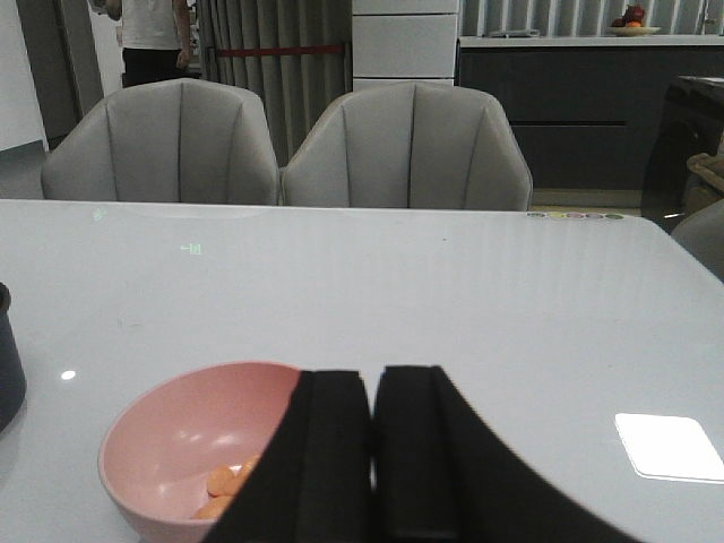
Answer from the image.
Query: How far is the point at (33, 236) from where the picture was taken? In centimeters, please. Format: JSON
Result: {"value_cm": 78.8}
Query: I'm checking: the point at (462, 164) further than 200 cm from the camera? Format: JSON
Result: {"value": false}
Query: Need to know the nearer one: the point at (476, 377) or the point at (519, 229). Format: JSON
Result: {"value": "point at (476, 377)"}
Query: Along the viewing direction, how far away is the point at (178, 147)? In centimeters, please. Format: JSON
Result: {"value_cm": 121.9}
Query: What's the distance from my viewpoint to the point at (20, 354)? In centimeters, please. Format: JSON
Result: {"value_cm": 50.2}
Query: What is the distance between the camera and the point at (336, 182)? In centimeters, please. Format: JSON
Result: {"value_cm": 113.8}
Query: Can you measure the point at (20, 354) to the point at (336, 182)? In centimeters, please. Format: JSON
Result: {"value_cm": 72.7}
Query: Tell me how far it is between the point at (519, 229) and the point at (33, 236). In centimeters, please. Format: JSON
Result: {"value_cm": 68.5}
